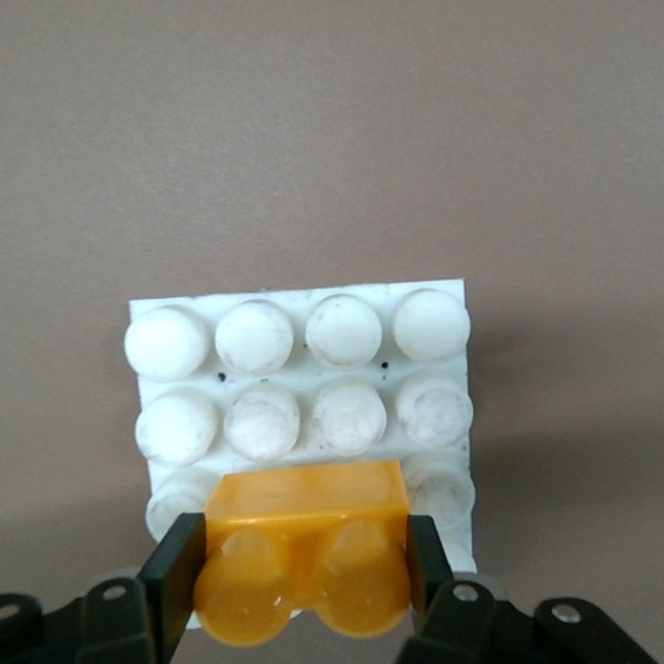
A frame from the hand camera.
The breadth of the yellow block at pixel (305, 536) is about 5.3 centimeters.
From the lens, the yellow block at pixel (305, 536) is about 15.1 centimeters away.
